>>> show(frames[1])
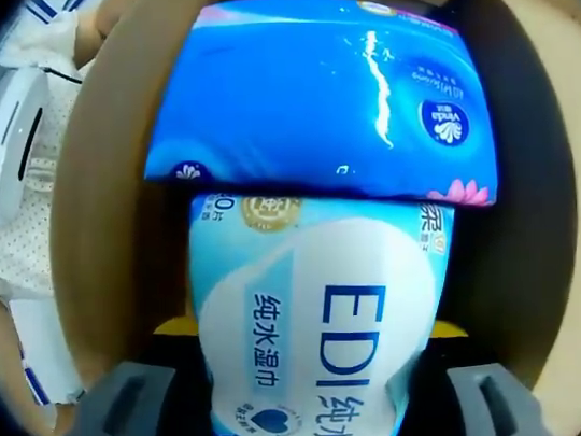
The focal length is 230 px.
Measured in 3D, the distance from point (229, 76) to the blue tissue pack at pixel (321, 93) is 3.2 centimetres.
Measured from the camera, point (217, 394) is 6.6 centimetres away.
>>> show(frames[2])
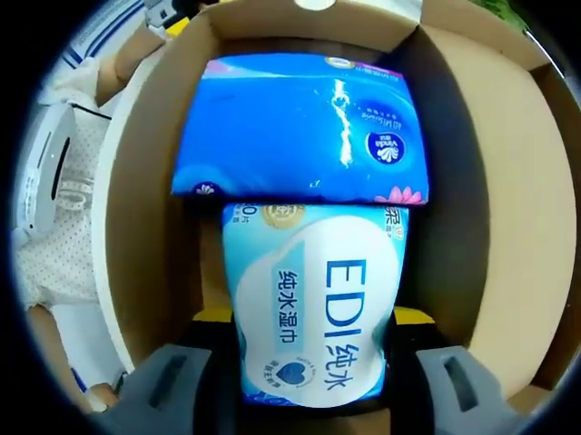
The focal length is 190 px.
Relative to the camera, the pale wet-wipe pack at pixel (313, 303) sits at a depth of 6.8 centimetres.
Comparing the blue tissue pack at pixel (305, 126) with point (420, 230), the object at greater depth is point (420, 230).
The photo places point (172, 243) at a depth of 9.1 centimetres.
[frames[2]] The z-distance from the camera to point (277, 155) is 7.7 centimetres.
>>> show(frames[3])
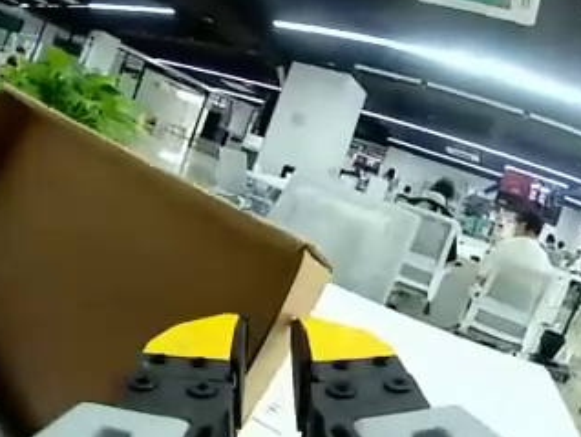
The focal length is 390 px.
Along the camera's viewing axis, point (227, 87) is 484.2 centimetres out.
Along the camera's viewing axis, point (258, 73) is 484.2 centimetres out.
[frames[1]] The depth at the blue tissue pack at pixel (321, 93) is 6.0 centimetres.
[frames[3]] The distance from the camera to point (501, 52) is 305.4 centimetres.
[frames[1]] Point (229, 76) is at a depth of 6.4 centimetres.
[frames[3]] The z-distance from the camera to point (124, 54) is 455.7 centimetres.
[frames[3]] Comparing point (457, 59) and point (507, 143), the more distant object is point (507, 143).
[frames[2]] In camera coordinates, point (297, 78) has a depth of 7.7 centimetres.
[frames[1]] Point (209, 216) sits 6.6 centimetres from the camera.
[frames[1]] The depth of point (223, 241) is 6.6 centimetres.
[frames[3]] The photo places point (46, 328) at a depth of 18.7 centimetres.
